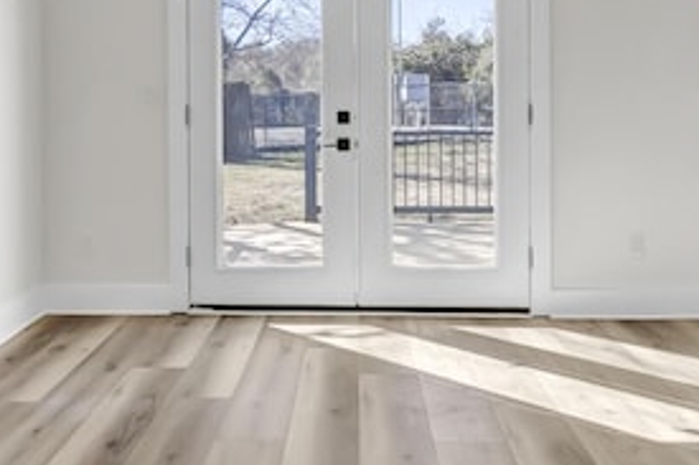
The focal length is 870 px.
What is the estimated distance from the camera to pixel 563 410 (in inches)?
128

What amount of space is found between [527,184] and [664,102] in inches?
32.7

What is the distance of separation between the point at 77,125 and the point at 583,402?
2.97 metres

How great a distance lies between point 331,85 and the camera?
15.3ft

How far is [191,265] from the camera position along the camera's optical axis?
188 inches

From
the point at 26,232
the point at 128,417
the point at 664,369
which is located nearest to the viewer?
the point at 128,417

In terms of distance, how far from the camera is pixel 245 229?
4.79 metres

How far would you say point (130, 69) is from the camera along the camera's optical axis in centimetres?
464

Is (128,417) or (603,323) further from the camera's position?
(603,323)

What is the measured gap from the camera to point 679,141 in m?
4.64

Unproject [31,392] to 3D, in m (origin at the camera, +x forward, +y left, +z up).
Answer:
(3.43, 1.25, -0.62)

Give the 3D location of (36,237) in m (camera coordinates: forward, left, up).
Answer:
(4.65, 1.69, -0.02)

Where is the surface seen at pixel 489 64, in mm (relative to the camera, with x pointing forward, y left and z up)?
(4652, -750, 911)

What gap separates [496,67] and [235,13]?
1.45 metres

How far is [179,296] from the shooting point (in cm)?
479

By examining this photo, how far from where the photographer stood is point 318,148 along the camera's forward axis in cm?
472

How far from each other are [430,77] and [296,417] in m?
2.22

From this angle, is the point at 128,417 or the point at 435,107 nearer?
the point at 128,417

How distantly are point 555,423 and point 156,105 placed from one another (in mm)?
2709

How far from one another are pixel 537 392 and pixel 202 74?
243 centimetres

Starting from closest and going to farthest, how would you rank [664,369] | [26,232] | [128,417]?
[128,417]
[664,369]
[26,232]

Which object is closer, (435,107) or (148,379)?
(148,379)

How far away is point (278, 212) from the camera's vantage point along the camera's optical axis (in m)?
4.77
